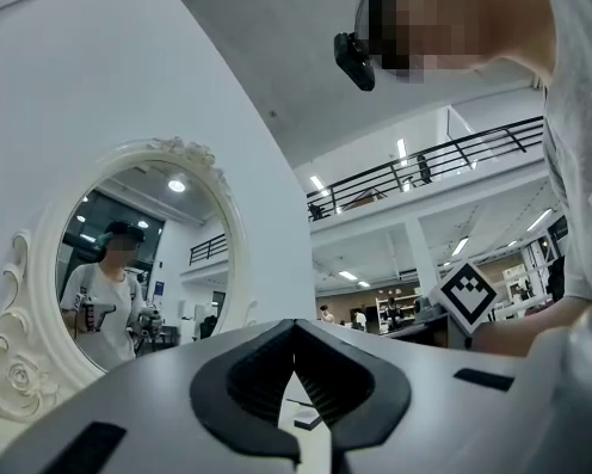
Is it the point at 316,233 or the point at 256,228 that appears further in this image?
the point at 316,233

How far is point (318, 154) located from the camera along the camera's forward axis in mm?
4375

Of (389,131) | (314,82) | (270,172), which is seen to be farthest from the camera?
(389,131)

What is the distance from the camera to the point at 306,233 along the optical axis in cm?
121.7

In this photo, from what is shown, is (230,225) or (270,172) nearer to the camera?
(230,225)

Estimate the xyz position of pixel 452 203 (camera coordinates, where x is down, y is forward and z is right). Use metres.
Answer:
(-0.524, 2.402, 2.590)

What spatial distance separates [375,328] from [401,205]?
16.252ft

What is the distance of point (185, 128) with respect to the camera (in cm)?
46.8

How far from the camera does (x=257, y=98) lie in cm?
327.7

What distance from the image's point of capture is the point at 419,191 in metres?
2.710

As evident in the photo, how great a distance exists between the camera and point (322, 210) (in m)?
3.736

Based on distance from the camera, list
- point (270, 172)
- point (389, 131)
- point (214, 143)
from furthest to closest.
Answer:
point (389, 131)
point (270, 172)
point (214, 143)

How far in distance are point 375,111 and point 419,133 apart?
132.0cm

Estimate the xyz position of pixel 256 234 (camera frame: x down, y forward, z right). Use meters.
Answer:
(-0.009, 0.684, -0.154)

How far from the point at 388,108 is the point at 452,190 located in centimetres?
242.0

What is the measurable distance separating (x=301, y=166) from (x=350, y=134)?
151.6cm

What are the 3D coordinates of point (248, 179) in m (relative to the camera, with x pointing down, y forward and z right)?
(-0.246, 0.735, -0.202)

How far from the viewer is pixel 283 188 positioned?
42.06 inches

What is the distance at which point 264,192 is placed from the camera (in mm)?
836

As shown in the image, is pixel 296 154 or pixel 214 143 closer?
pixel 214 143

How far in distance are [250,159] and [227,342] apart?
846mm

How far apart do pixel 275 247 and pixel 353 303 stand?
21.251 feet

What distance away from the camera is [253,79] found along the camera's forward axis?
115.66 inches
